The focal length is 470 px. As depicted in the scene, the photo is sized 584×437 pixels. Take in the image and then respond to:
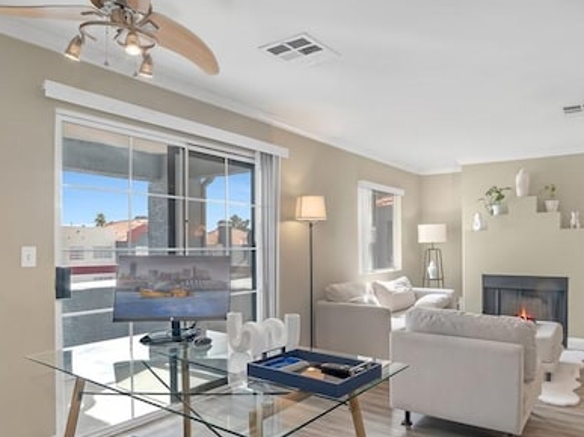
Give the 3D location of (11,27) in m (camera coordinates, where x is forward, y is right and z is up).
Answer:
(2.78, -1.55, 1.07)

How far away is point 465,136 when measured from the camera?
5157 mm

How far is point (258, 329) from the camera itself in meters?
2.28

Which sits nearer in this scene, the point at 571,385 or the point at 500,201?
the point at 571,385

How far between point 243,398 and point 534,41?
255 centimetres

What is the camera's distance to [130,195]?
3.46 meters

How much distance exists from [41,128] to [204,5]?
126cm

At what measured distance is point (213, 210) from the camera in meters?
4.05

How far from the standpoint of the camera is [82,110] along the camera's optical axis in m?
3.13

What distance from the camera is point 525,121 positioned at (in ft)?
14.6

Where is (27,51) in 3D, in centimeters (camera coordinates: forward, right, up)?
(288, -151, 97)

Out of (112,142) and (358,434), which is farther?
(112,142)

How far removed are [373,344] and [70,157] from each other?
3075 mm

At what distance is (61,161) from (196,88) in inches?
47.3

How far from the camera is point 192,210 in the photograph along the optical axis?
3868mm

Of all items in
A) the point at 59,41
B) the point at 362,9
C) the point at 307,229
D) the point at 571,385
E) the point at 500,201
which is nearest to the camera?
the point at 362,9

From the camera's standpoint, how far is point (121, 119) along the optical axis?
3.34 meters

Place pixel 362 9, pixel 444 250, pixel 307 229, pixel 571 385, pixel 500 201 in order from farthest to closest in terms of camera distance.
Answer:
pixel 444 250, pixel 500 201, pixel 307 229, pixel 571 385, pixel 362 9

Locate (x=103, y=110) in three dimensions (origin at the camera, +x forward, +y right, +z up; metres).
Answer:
(3.20, -1.21, 0.71)

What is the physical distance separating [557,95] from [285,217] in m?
2.69

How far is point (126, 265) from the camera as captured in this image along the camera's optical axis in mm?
2777

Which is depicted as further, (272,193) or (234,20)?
(272,193)

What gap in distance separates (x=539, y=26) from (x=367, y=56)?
104 centimetres
